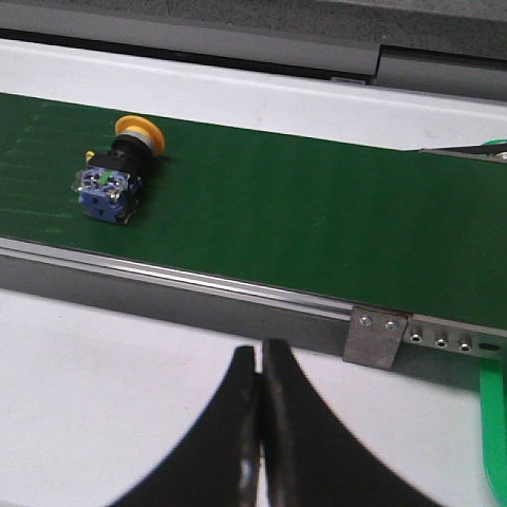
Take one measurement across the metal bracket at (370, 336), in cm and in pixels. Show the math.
Physical size: about 3.3 cm
Edge pixels: (348, 332), (400, 343)
Apparent size = sqrt((400 - 348)^2 + (343 - 332)^2) = 53 px
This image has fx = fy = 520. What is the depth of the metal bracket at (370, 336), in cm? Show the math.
Depth = focal length * physical size / apparent size = 520 * 3.3 / 53 = 32.4 cm
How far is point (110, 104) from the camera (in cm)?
55.1
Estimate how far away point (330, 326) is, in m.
0.338
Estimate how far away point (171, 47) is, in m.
0.595
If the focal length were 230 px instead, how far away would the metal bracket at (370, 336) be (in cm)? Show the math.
Depth = focal length * physical size / apparent size = 230 * 3.3 / 53 = 14.3 cm
